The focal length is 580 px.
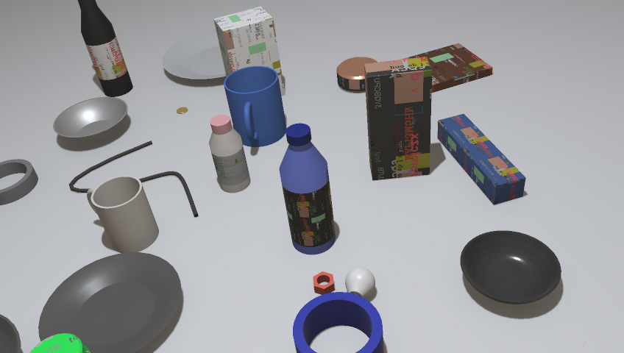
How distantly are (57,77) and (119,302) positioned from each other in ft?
2.398

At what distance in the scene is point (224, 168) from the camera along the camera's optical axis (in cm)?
88.0

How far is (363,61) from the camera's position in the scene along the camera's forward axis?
1.125 metres

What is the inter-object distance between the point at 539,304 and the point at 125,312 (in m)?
0.509

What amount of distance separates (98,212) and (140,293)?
4.99 inches

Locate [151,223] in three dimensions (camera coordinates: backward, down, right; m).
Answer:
(-0.831, 0.068, -0.229)

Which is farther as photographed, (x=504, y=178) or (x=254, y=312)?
(x=504, y=178)

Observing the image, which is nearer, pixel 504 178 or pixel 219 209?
pixel 504 178

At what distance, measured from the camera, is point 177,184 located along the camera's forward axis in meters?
0.941

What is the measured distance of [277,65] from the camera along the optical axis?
108.4 cm

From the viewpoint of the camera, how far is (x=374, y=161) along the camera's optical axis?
873 mm

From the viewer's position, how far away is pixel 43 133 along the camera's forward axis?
111.1 cm

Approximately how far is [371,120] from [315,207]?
0.170m

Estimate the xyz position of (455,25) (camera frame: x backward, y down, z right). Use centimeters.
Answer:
(-128.2, -33.4, 31.6)

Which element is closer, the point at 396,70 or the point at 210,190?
the point at 396,70

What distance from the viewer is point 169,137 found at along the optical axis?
105.2 cm

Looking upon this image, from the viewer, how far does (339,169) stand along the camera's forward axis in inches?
36.51
